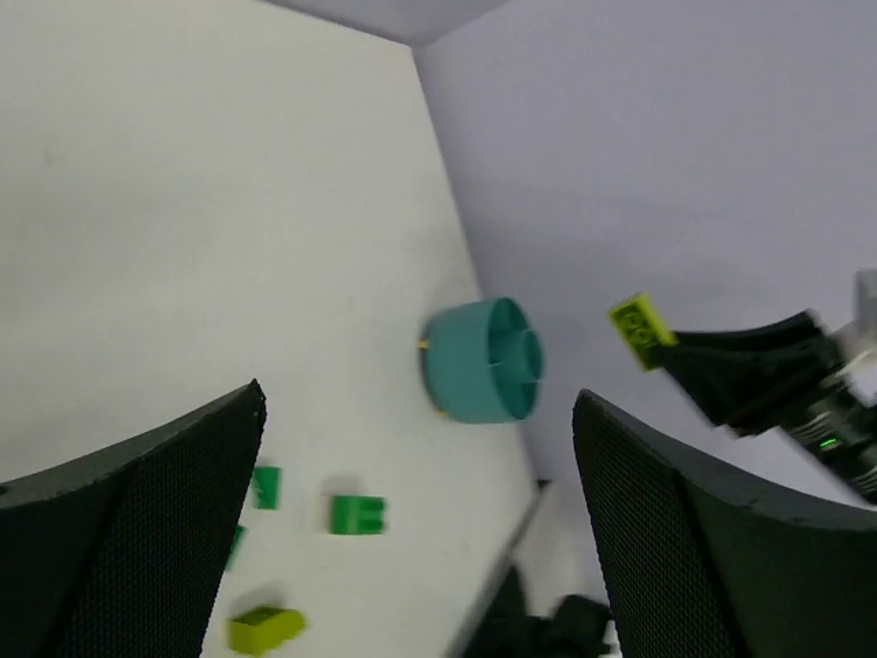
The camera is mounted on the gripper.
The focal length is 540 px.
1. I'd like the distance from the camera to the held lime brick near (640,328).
466 mm
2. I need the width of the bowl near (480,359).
137 mm
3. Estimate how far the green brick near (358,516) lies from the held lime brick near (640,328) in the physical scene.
293 mm
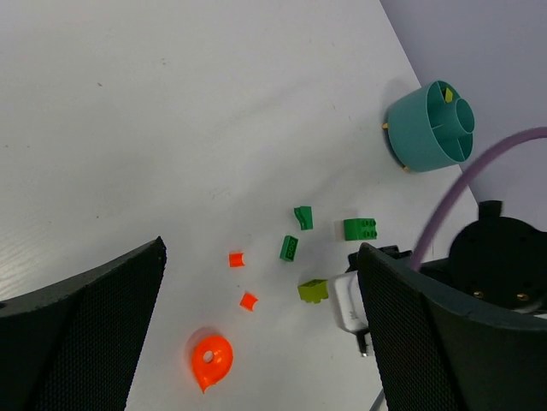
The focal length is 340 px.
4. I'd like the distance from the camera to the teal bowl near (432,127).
567 mm
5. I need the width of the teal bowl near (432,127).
147 mm
